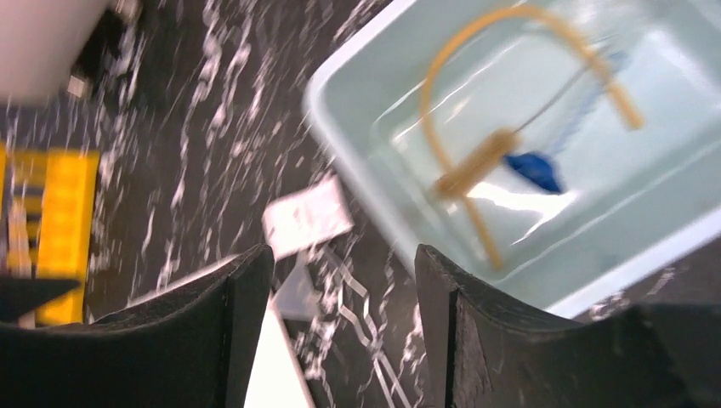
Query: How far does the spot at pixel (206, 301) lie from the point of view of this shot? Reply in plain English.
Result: In this image, the depth of the spot at pixel (206, 301) is roughly 9 centimeters.
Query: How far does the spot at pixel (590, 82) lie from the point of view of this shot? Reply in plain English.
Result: In this image, the depth of the spot at pixel (590, 82) is roughly 32 centimeters.
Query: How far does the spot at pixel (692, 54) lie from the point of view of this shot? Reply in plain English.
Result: In this image, the depth of the spot at pixel (692, 54) is roughly 30 centimeters.
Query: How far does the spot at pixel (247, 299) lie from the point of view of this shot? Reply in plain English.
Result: In this image, the depth of the spot at pixel (247, 299) is roughly 12 centimeters.
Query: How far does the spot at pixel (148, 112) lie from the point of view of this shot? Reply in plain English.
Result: In this image, the depth of the spot at pixel (148, 112) is roughly 47 centimeters.
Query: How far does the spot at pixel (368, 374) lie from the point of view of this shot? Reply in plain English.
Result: In this image, the depth of the spot at pixel (368, 374) is roughly 38 centimeters.
